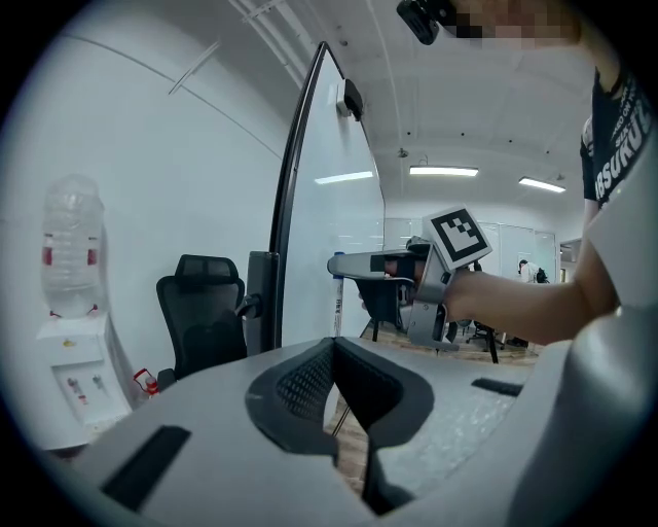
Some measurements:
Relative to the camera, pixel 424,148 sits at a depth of 248.2 cm.
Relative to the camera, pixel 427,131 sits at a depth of 212.3 cm.
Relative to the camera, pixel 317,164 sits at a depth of 23.9 cm.
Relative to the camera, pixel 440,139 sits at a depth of 217.7 cm.
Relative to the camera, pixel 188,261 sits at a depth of 63.0 cm.
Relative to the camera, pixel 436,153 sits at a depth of 247.6 cm.
